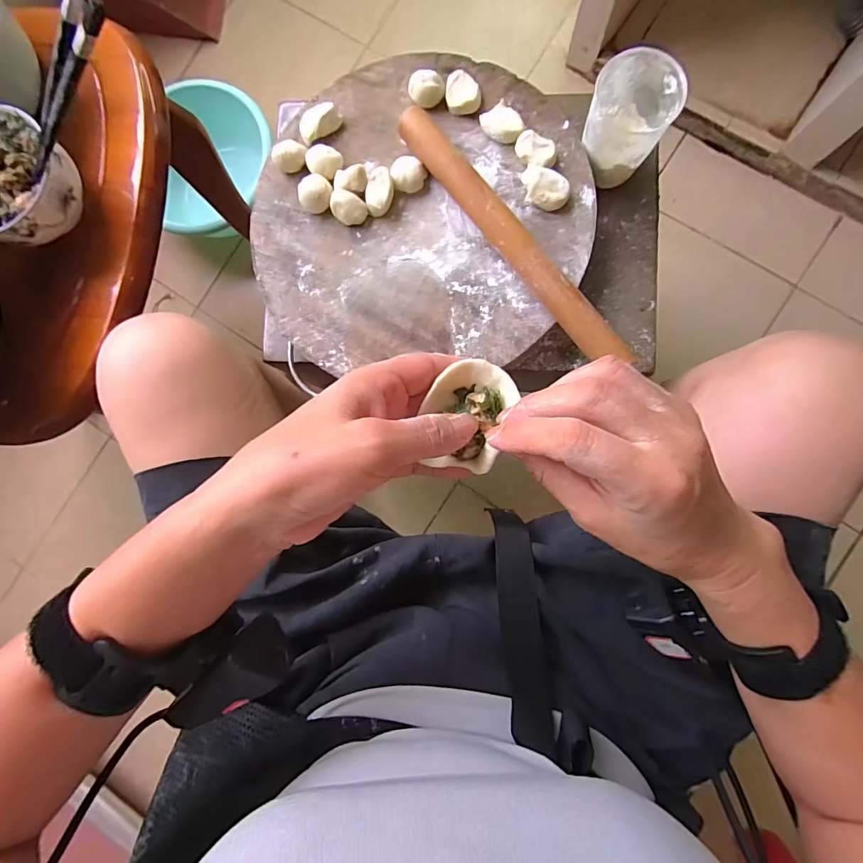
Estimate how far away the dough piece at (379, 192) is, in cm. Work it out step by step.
Edge pixels: (379, 165), (379, 218)
Real span: about 4.2 cm
Span in pixels = 218 - 165 = 53 px
Focal length: about 440 px
Distance = focal length * real span / span in pixels = 440 * 4.2 / 53 = 34.9 cm
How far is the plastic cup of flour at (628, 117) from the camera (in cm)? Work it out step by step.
Edge pixels: (682, 66), (595, 184)
Real span: about 11.6 cm
Span in pixels = sqrt((682 - 595)^2 + (184 - 66)^2) = 147 px
Distance = focal length * real span / span in pixels = 440 * 11.6 / 147 = 34.7 cm
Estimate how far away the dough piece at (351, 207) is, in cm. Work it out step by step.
Edge pixels: (329, 208), (367, 208)
Real span: about 3.1 cm
Span in pixels = 367 - 329 = 38 px
Distance = focal length * real span / span in pixels = 440 * 3.1 / 38 = 35.9 cm
